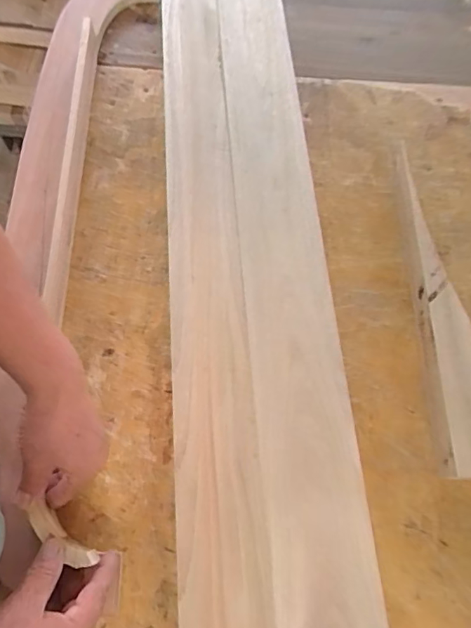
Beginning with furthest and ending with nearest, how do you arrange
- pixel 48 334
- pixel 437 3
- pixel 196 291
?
1. pixel 437 3
2. pixel 196 291
3. pixel 48 334

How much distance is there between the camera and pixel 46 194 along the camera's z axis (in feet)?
1.957

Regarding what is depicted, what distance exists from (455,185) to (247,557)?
1.831 ft

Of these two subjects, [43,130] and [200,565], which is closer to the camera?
[200,565]

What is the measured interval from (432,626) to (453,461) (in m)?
0.159

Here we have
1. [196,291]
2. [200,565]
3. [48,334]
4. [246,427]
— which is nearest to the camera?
[48,334]

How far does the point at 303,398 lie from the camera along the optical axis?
46.9 centimetres

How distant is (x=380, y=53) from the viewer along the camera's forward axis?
2.533 ft

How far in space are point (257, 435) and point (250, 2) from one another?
0.622 metres

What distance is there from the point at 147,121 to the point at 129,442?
0.454 m

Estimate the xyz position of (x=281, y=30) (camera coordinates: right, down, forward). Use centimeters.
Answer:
(6.1, -38.6, 64.8)

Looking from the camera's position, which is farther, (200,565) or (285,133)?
(285,133)

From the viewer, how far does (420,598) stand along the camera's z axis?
1.530 feet

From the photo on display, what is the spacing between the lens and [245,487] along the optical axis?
0.447 metres

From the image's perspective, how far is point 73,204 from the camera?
23.24 inches

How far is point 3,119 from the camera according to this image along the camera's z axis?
1.372 metres

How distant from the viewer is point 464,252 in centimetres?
63.3

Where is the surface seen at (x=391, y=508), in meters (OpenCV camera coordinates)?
(0.164, 0.206, 0.498)

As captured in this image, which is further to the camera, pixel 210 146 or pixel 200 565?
pixel 210 146

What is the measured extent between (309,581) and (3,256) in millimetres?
369

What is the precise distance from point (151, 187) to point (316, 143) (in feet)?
0.808

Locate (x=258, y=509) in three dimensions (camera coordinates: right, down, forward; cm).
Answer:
(2.1, 18.5, 43.9)

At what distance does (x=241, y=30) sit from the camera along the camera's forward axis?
68.2 cm
